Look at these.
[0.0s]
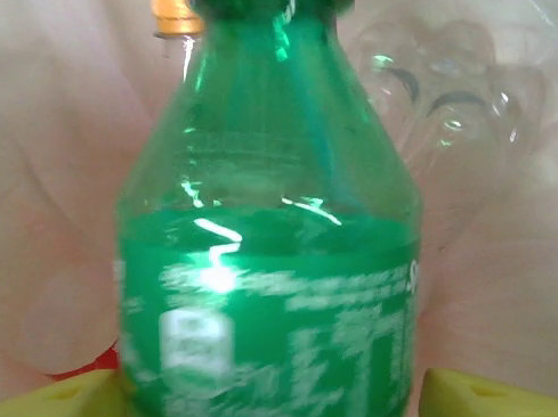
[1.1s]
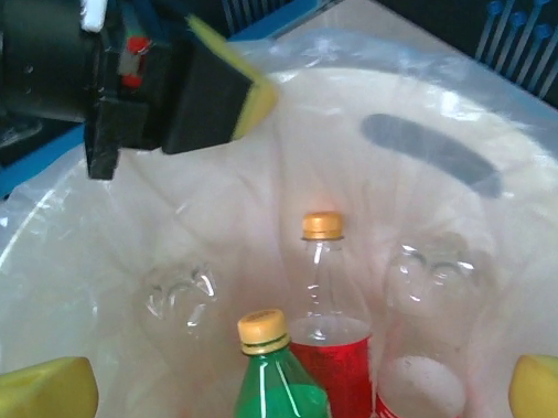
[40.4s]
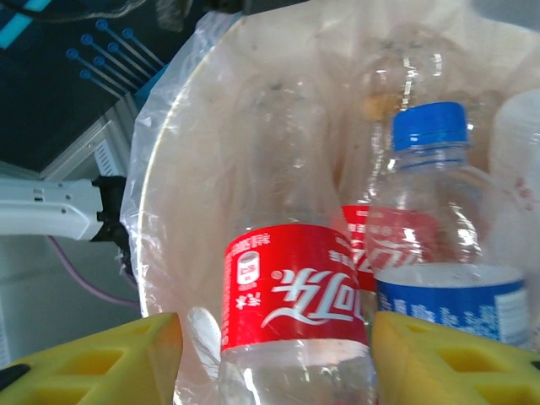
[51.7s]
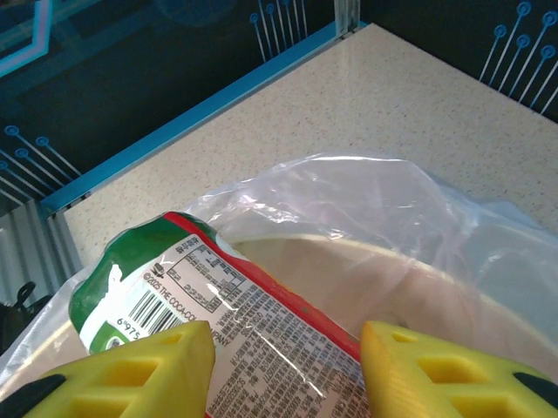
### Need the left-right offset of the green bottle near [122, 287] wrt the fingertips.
left: 49 mm

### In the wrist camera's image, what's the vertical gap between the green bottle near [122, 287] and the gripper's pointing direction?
up: 6 mm

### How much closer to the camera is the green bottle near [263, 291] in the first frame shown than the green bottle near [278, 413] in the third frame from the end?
191 mm

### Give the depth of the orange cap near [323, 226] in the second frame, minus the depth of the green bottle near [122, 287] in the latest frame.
221 mm

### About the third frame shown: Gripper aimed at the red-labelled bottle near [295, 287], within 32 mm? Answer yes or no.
yes

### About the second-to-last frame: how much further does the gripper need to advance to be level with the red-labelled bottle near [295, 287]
31 mm

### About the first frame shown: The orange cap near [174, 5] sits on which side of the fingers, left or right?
left

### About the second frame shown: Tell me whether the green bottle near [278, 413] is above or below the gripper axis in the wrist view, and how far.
down: 148 mm

